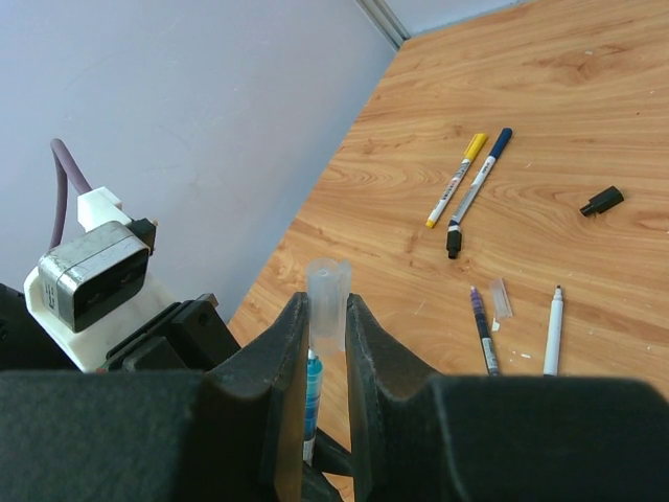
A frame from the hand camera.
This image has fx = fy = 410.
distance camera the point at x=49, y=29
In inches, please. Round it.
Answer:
approximately 23 inches
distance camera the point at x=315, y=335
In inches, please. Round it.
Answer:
approximately 6 inches
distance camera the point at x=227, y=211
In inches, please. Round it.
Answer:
approximately 31 inches
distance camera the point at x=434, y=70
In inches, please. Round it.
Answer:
approximately 28 inches
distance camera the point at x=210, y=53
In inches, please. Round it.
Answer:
approximately 28 inches
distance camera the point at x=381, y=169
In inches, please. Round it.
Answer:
approximately 26 inches
